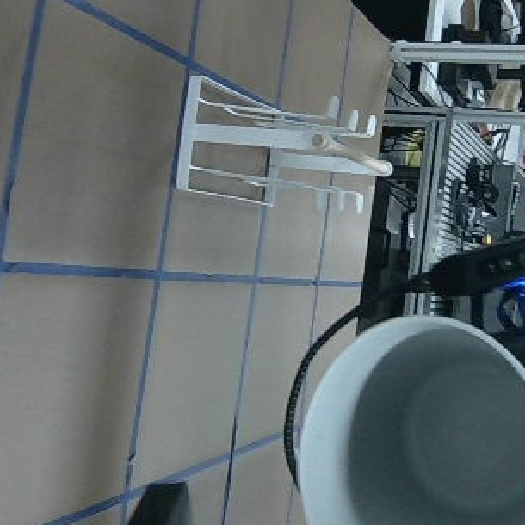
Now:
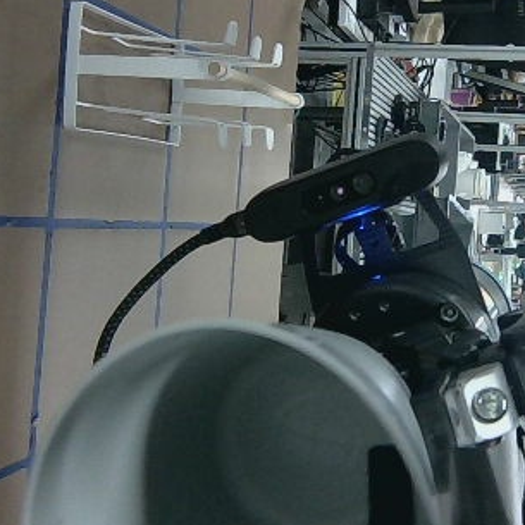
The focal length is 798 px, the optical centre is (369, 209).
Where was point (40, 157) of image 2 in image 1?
[155, 215]
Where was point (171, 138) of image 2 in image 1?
[266, 199]
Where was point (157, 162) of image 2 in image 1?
[253, 221]
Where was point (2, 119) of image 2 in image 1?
[127, 181]
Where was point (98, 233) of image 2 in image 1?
[198, 285]
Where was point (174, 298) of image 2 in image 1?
[262, 347]
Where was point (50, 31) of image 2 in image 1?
[171, 102]
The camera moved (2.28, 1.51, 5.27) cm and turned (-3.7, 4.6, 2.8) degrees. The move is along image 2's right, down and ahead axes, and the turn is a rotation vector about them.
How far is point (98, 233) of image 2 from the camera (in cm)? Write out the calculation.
In image 1: (198, 285)
Lens distortion: small
With the camera's turn undone = (198, 285) rotated by (3.7, -4.6, -2.8) degrees = (133, 244)
Parallax in x = 133 - 98 = 35 px
Pixels from centre = 133 - 369 = -236 px
Depth = (focal length * move right - pixels from centre * move ahead) / parallax = (798 * 2.28 - (-236) * 5.27) / 35 = (1819.44 - (-1243.72)) / 35 = 3063.16 / 35 = 87.5 cm
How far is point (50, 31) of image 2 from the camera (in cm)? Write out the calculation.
In image 1: (171, 102)
Lens distortion: small
With the camera's turn undone = (171, 102) rotated by (3.7, -4.6, -2.8) degrees = (92, 58)
Parallax in x = 92 - 50 = 42 px
Pixels from centre = 92 - 369 = -277 px
Depth = (focal length * move right - pixels from centre * move ahead) / parallax = (798 * 2.28 - (-277) * 5.27) / 42 = (1819.44 - (-1459.79)) / 42 = 3279.23 / 42 = 78.1 cm
